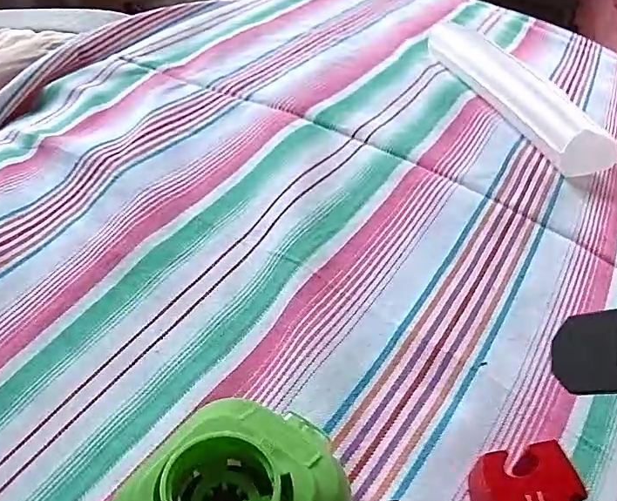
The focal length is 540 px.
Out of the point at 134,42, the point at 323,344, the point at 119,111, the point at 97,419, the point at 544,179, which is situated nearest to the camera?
the point at 97,419

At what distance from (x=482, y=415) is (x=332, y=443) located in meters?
0.053

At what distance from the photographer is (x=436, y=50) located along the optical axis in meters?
0.356

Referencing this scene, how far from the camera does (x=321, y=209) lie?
9.30 inches

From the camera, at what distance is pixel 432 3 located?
477 millimetres

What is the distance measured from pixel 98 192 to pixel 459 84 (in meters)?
0.242

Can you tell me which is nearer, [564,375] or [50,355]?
[564,375]

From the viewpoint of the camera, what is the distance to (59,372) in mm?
171

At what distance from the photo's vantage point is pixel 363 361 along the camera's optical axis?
0.597 ft

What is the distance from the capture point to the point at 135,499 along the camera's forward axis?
0.110 metres

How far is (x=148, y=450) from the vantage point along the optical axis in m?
0.152

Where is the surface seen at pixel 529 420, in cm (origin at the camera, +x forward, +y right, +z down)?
(16.8, 7.9, 5.3)

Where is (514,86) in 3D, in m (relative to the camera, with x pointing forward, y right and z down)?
(0.299, 0.128, -0.102)

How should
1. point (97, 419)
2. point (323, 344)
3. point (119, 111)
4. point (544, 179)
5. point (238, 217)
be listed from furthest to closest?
point (119, 111) → point (544, 179) → point (238, 217) → point (323, 344) → point (97, 419)

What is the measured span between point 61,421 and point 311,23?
0.362 m

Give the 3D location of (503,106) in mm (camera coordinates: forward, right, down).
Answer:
(305, 121, -90)

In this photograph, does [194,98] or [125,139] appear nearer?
[125,139]

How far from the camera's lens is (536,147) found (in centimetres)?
28.9

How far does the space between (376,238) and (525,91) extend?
15.1 centimetres

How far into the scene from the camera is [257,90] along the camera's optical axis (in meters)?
0.319

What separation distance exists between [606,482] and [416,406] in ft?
0.247

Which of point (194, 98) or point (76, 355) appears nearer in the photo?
point (76, 355)

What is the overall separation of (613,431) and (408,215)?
0.125 meters
